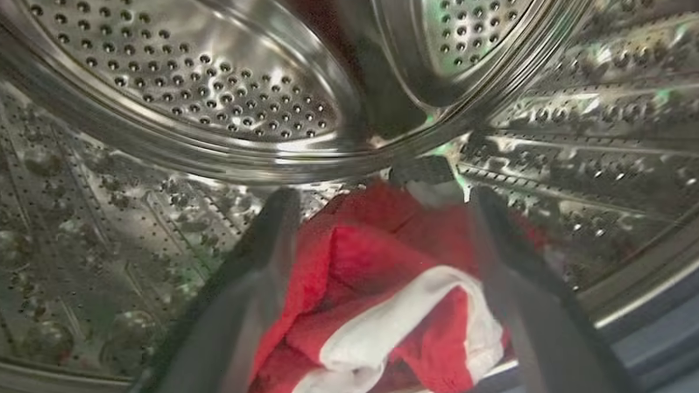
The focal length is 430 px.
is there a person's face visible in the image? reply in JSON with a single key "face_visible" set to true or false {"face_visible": false}
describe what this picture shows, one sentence A two-fingered gripper reaches into a perforated metal washer or dryer drum around a crumpled piece of red and white fabric.
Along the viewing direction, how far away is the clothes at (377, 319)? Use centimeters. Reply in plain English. 18.3 centimetres.
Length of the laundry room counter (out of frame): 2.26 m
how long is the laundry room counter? 2.26 m
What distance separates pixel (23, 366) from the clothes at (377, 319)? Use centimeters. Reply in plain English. Estimated: 13.7 centimetres.
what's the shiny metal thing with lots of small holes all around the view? washing machine or dryer drum
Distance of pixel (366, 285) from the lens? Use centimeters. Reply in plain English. About 19.8 centimetres.
